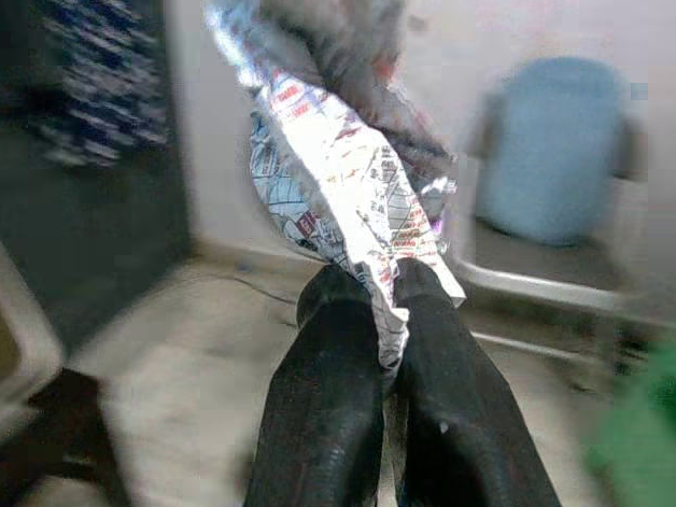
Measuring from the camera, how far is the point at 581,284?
93.0 centimetres

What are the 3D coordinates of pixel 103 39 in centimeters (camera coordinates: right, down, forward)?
(-52.4, -48.0, 97.9)

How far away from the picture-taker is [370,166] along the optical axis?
84 mm

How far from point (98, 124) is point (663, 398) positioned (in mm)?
1310

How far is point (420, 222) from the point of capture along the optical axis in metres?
0.101

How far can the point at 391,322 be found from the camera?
0.212 feet

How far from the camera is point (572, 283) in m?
0.932

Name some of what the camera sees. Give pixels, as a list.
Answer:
- crumpled printed wrapper [338, 201]

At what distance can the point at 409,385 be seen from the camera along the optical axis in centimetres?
6.1

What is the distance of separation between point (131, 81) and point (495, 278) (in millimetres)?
984

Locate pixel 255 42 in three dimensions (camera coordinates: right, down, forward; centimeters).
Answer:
(-1.6, -4.1, 8.4)

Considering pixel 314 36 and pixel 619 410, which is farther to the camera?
pixel 619 410

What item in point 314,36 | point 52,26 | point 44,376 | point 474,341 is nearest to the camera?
point 474,341

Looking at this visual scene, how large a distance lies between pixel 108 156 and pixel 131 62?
23.8 centimetres

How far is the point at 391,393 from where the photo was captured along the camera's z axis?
0.215ft

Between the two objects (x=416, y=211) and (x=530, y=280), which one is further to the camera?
(x=530, y=280)

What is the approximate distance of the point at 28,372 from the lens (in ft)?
1.468

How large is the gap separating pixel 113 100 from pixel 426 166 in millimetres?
1113
